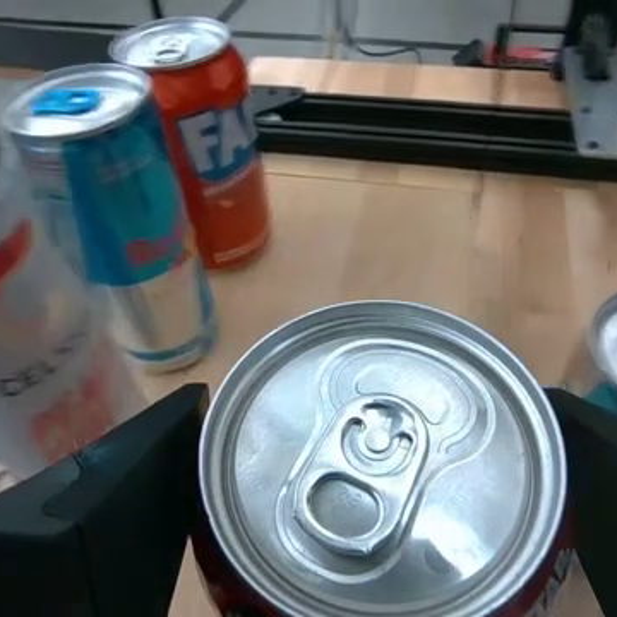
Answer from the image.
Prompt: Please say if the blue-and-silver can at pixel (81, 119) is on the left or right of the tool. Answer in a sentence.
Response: From the hand's current position, the blue-and-silver can at pixel (81, 119) is to the left.

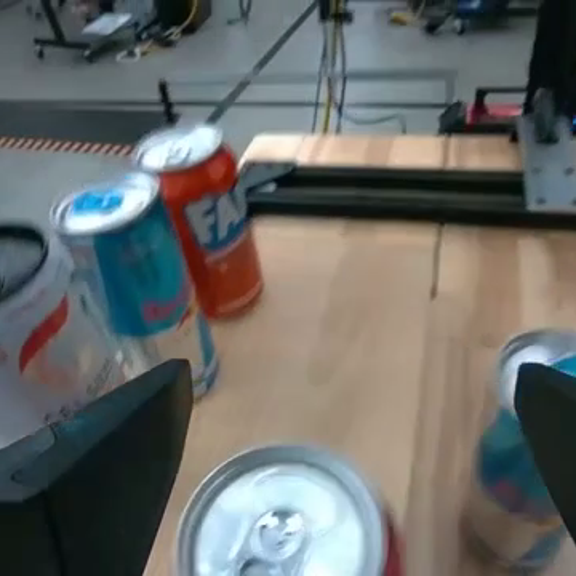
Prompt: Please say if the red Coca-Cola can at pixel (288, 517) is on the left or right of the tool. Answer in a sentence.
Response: From the hand's current position, the red Coca-Cola can at pixel (288, 517) is to the left.

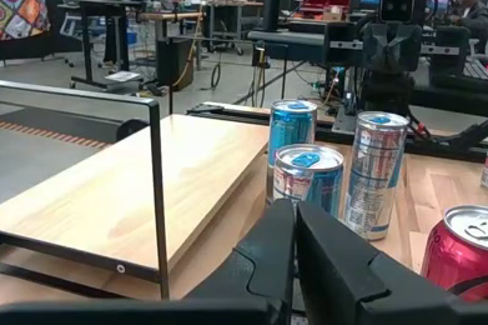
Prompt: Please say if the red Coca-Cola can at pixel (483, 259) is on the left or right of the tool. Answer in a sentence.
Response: From the hand's current position, the red Coca-Cola can at pixel (483, 259) is to the right.

